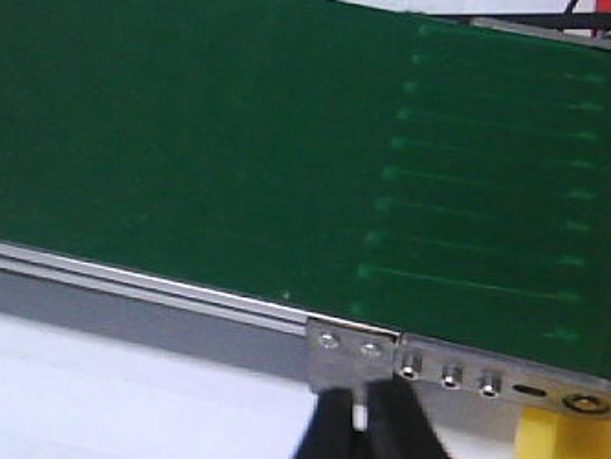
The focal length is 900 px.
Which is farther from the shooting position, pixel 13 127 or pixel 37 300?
pixel 37 300

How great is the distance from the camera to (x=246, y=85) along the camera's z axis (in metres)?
0.371

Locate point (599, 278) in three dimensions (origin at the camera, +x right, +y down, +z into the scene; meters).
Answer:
(0.106, 0.018, 0.322)

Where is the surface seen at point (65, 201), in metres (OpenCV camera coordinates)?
(-0.090, -0.011, 0.345)

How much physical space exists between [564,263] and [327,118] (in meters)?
0.109

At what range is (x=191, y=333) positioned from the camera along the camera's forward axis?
0.394 meters

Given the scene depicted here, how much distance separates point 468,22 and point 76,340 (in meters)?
0.219

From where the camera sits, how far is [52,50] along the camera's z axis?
0.382 meters

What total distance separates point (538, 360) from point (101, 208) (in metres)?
0.168

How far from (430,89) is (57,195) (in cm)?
15.2

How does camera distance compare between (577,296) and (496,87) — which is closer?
(577,296)

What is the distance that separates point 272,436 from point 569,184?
156 mm

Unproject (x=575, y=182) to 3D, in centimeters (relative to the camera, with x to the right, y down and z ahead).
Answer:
(10.4, -1.8, 34.4)

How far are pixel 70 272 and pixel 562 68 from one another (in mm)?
213

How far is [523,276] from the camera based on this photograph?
1.064 feet

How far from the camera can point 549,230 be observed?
0.334 m

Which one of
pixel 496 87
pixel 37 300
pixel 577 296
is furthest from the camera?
pixel 37 300

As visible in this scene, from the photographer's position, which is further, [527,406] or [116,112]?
[116,112]

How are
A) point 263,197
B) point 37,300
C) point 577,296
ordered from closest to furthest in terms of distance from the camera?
point 577,296, point 263,197, point 37,300

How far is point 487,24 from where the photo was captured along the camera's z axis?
1.269 ft

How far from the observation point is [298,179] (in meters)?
0.348

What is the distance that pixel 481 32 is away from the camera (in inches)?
15.06

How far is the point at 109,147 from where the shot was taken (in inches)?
14.04
